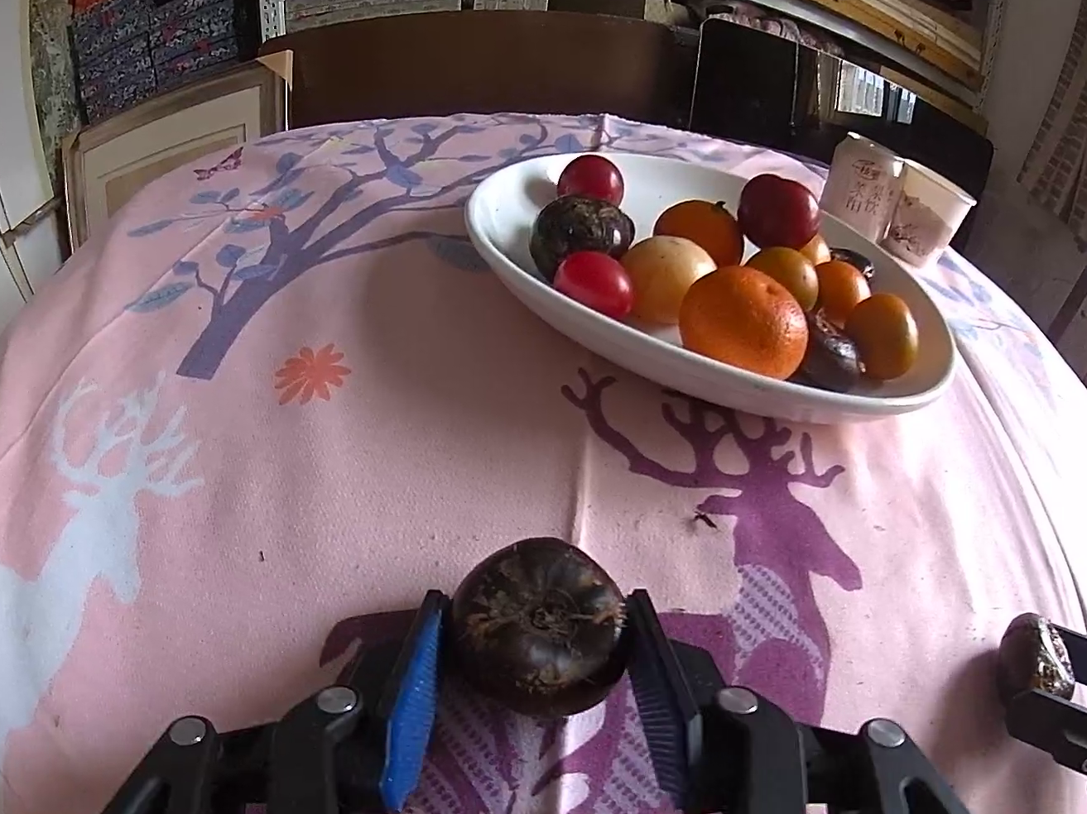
If this photo were flipped top-to-bottom, would the dark brown fruit located at (x=535, y=615) appear to the right or left of the paper cup located at (x=930, y=213)? left
Is the paper cup located at (x=930, y=213)'s pixel x-coordinate less than half the image width? no
With two side-by-side cameras at this spot, which would have the smaller pixel offset between views: the dark brown fruit located at (x=535, y=615) or the paper cup located at (x=930, y=213)? the paper cup
With fake shallow focus locked on the nearest part of the scene, which of the dark brown fruit located at (x=535, y=615) or the paper cup located at (x=930, y=213) would look crisper? the dark brown fruit
